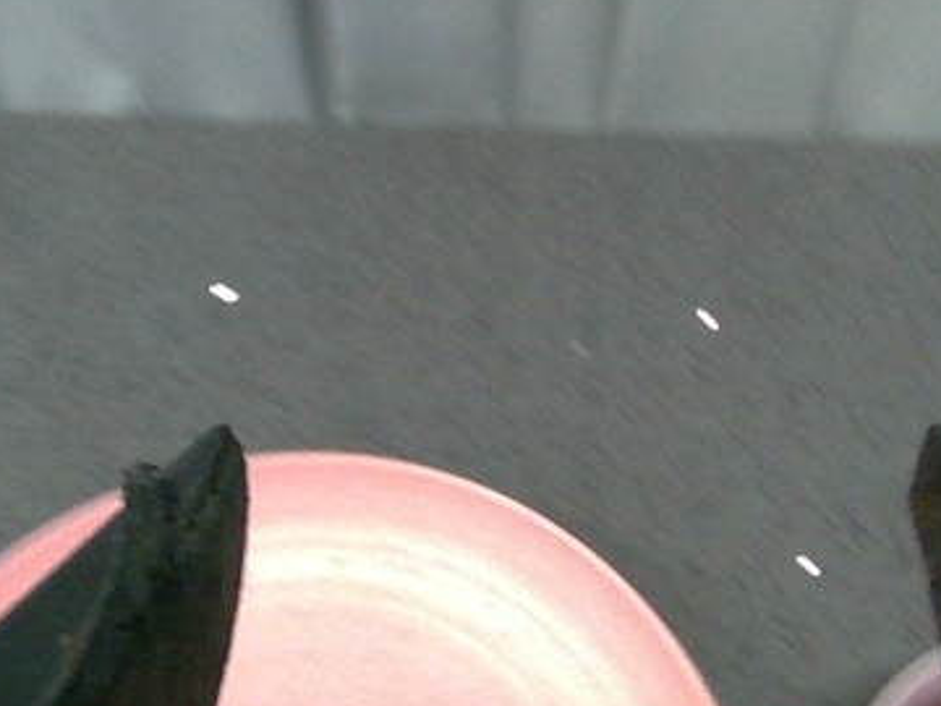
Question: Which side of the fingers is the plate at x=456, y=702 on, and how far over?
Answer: left: 14 mm

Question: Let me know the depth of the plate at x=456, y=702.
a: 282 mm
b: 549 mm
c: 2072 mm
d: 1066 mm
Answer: a

